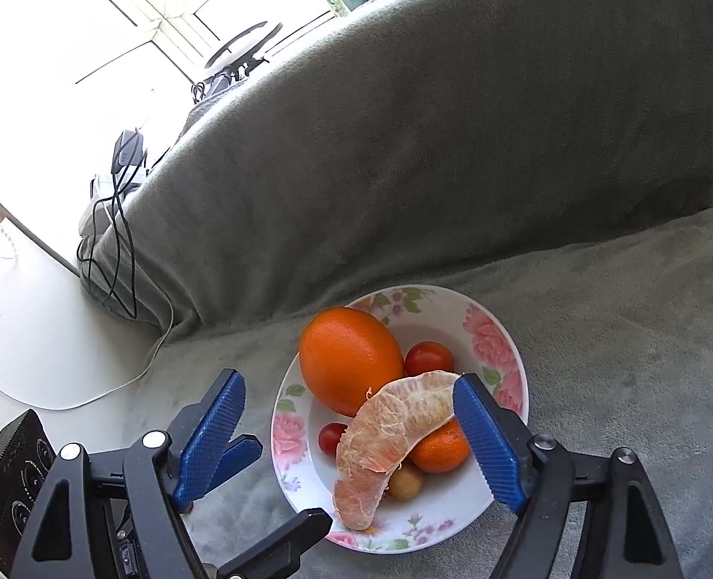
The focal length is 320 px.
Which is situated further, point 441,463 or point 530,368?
point 530,368

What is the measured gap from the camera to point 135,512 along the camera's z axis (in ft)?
0.14

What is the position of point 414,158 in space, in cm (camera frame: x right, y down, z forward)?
(3.8, -8.4, 19.2)

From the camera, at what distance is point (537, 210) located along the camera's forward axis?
20.3 centimetres

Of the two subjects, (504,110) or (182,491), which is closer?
(182,491)

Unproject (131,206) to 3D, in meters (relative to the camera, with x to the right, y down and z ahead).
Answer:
(-0.232, -0.087, 0.262)

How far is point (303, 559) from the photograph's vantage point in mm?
171

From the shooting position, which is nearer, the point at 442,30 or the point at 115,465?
the point at 115,465

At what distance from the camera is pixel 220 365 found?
1.132 feet

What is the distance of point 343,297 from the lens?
0.32m

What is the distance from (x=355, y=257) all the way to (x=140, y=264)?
271 mm

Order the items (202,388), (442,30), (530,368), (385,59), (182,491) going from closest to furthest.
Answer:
(182,491), (442,30), (385,59), (530,368), (202,388)

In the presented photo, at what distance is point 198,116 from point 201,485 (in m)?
0.30

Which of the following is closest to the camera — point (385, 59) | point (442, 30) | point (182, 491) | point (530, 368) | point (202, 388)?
point (182, 491)

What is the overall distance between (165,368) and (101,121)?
1.768ft

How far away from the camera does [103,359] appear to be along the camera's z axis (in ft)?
1.39

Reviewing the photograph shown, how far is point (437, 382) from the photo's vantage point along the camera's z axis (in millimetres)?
159

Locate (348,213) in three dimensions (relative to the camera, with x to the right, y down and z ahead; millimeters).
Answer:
(-6, -58, 240)

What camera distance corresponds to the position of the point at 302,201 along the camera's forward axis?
0.24m

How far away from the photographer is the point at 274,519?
20.5cm

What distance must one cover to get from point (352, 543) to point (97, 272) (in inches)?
18.79

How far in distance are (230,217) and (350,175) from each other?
0.12m

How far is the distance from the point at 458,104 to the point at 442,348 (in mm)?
148
